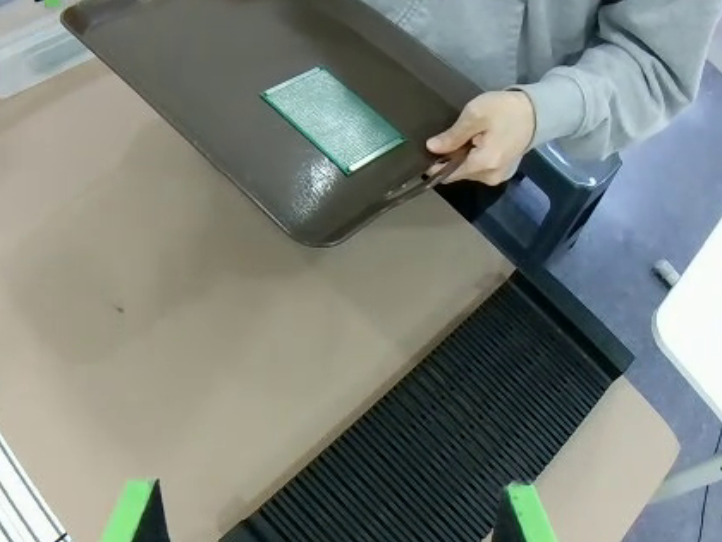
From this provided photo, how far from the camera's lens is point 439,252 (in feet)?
2.516

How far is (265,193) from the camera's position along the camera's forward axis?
544mm

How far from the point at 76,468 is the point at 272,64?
475 millimetres

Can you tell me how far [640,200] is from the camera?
2.091 meters

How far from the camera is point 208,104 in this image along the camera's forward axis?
595 millimetres

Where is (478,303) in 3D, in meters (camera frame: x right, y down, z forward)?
(0.143, 0.038, 0.741)

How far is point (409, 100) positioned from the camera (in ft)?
2.208

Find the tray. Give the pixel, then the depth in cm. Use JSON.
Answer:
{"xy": [201, 69], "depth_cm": 61.9}

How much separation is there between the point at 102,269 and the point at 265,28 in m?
0.338

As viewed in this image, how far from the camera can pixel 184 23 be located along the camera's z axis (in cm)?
65.4

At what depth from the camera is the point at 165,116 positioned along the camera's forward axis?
22.16 inches

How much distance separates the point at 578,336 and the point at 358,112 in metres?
0.361

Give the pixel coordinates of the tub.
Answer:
[2,50]

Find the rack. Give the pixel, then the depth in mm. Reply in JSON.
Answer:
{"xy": [440, 467], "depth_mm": 612}

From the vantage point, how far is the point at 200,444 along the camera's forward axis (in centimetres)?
59.4

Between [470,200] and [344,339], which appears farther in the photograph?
[470,200]

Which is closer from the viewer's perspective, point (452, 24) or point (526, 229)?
point (452, 24)

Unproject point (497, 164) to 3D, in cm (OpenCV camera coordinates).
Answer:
(13.5, -10.6, 59.5)

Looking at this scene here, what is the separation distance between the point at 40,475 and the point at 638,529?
153.2cm

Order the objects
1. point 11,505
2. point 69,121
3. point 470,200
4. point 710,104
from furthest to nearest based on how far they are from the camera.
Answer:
point 710,104, point 470,200, point 69,121, point 11,505
